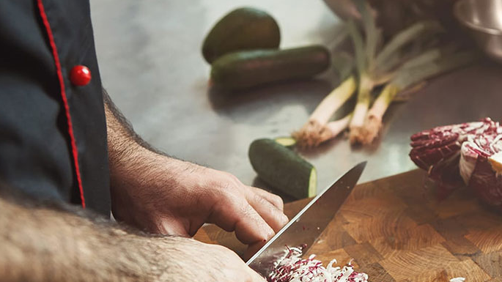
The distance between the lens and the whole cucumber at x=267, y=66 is 153 centimetres.
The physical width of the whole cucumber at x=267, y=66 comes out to 4 centimetres.
